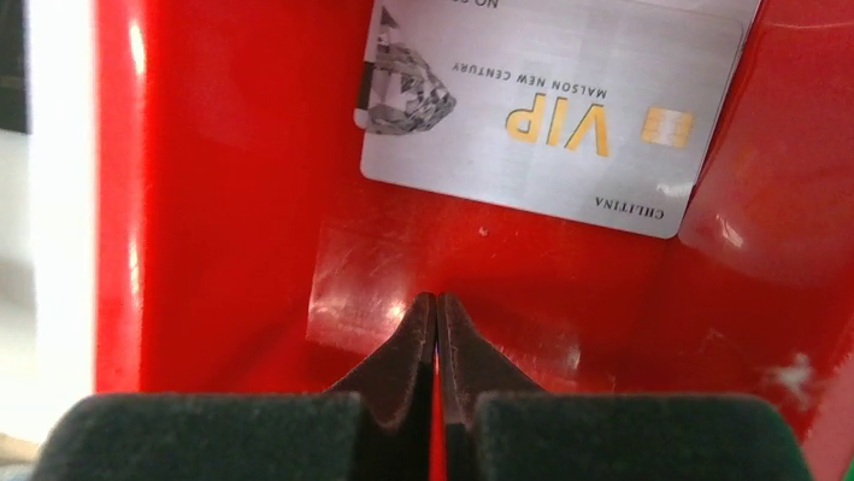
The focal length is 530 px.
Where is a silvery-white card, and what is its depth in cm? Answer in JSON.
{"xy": [547, 89], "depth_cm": 13.1}
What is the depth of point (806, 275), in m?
0.09
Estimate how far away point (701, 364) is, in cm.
11.1
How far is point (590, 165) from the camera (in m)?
0.14
